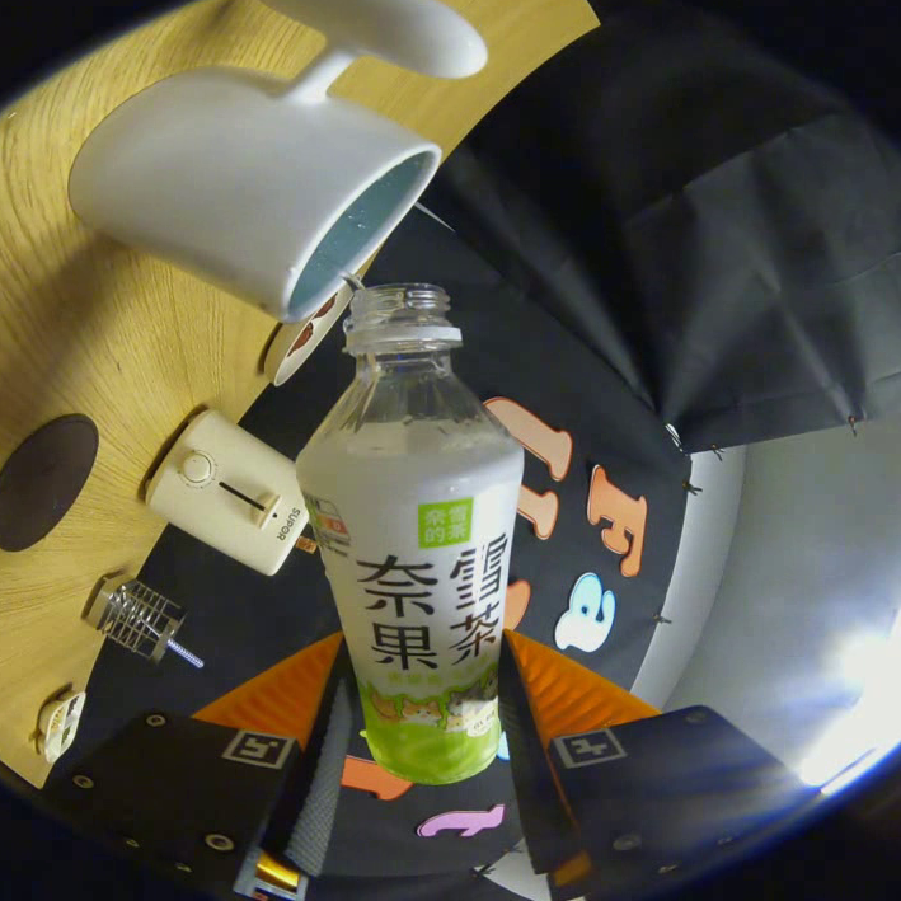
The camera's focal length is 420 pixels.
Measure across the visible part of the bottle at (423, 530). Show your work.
Real size ≈ 4.8 cm
Edges: (321, 557), (514, 507)
Size in pixels = √((514 - 321)² + (557 - 507)²) = 199 px
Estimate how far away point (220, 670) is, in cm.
49.5
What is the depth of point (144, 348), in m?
0.18
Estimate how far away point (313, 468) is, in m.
0.09
